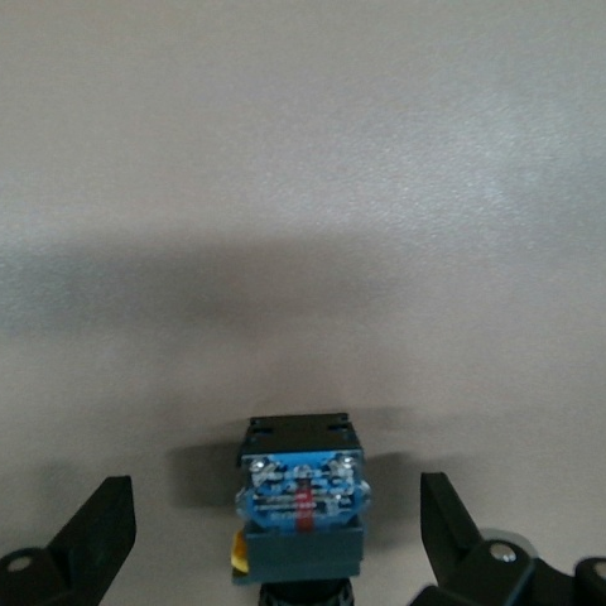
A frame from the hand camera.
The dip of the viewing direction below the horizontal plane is 82°.
